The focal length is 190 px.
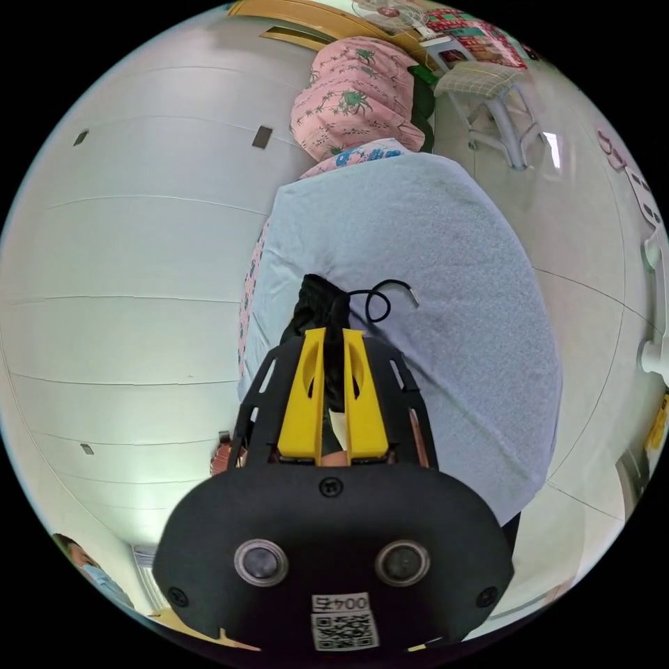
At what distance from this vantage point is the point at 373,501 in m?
0.041

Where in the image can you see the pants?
(317, 313)

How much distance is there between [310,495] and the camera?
0.043m
